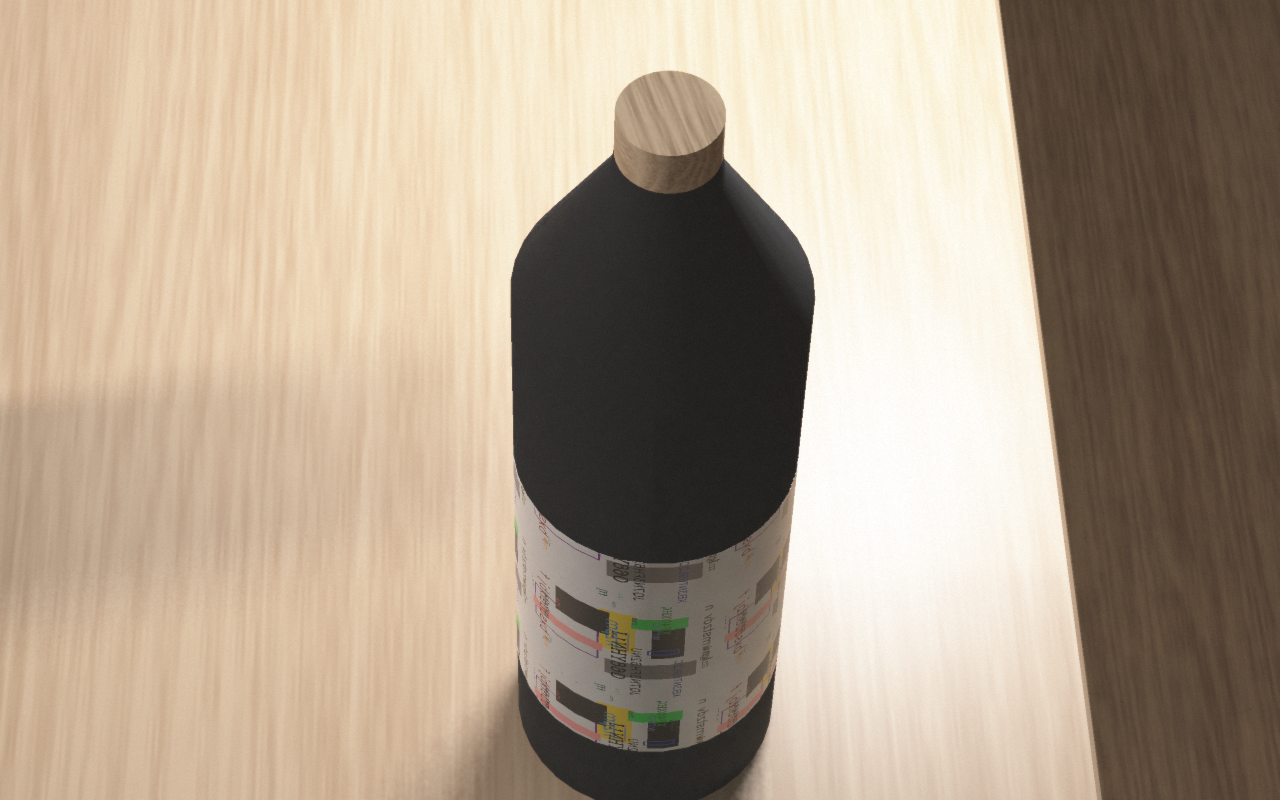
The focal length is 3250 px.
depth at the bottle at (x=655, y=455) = 93cm
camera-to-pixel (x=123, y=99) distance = 128cm
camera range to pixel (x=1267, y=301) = 229cm
